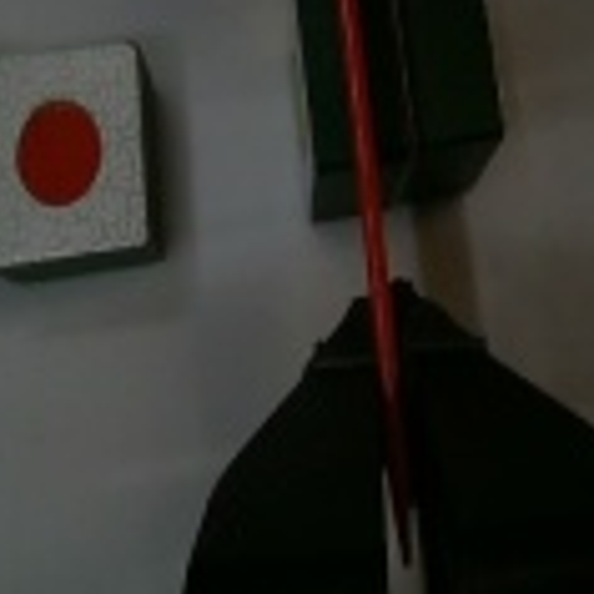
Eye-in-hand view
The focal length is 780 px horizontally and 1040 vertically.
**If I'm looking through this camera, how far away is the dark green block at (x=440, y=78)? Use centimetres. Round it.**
Close to 15 cm.

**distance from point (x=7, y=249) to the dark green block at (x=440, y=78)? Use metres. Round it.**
Best guess: 0.09 m.

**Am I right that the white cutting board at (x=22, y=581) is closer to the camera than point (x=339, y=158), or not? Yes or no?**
no

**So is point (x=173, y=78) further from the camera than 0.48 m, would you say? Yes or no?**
no

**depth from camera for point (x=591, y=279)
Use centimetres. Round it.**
Roughly 19 cm.

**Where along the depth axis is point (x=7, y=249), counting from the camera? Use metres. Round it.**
Around 0.17 m.

